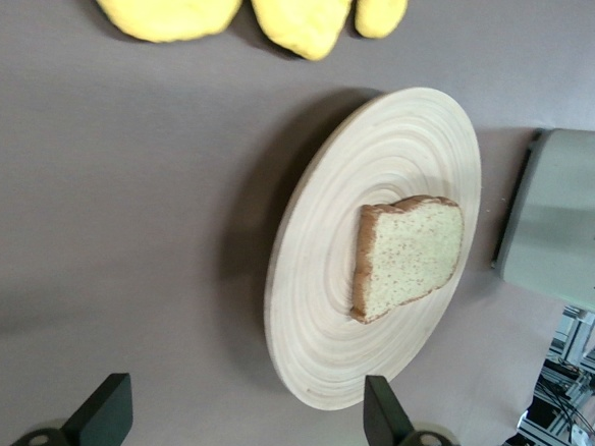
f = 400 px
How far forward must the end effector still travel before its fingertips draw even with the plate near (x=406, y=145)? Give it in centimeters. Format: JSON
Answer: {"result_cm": 18.7}
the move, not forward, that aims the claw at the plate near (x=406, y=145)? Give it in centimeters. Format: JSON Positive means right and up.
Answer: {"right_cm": 12.5, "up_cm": 13.5}
